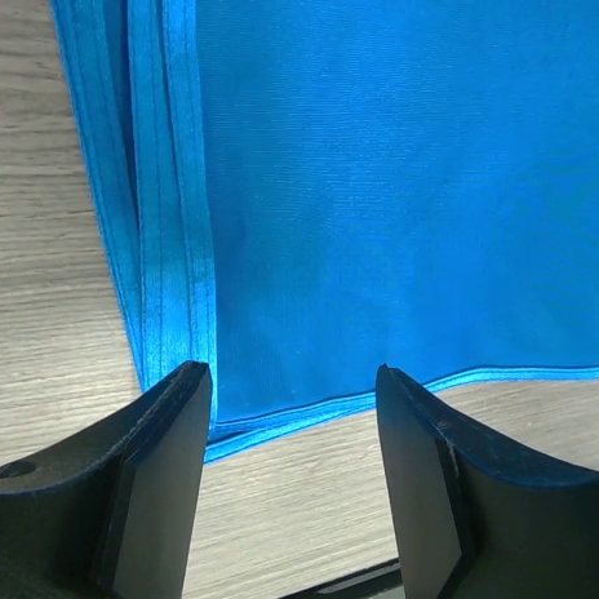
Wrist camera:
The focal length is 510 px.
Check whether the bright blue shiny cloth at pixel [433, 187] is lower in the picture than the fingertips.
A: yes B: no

B

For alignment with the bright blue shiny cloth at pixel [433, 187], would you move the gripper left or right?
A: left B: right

B

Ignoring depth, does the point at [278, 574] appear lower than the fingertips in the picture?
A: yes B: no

A

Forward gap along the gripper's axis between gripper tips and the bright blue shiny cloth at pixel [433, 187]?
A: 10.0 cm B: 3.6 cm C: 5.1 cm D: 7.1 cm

D

